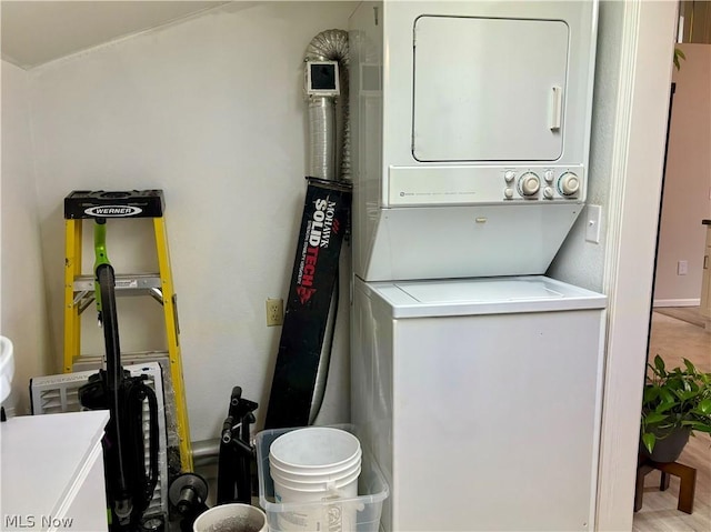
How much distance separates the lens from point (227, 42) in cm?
212

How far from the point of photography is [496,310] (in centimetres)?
164

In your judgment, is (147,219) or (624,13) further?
(147,219)

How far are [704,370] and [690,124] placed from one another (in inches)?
92.4

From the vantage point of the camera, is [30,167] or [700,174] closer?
[30,167]

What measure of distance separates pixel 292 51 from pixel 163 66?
50 cm

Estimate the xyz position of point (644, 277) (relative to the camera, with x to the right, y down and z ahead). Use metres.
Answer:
(0.93, 0.04, 1.74)

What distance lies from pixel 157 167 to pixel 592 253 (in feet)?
5.43

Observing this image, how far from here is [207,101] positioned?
2133 mm

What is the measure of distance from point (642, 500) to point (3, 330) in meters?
2.44

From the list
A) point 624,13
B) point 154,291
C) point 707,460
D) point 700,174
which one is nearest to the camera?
point 624,13

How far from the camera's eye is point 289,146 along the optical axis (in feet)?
7.29

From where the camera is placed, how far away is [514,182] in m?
1.74

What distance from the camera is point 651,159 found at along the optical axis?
169 centimetres

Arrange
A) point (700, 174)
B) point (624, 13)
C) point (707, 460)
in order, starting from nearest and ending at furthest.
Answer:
point (624, 13) < point (707, 460) < point (700, 174)

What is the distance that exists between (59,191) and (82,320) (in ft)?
1.69

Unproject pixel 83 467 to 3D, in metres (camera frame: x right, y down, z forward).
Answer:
(-0.55, 0.41, 1.10)

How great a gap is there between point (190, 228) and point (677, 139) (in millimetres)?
4468

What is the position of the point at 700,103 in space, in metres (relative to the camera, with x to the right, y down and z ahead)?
(3.02, -1.42, 4.73)

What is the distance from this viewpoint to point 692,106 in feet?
15.5

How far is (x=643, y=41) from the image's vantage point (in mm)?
1638

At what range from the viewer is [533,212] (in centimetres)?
182

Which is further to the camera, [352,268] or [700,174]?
[700,174]
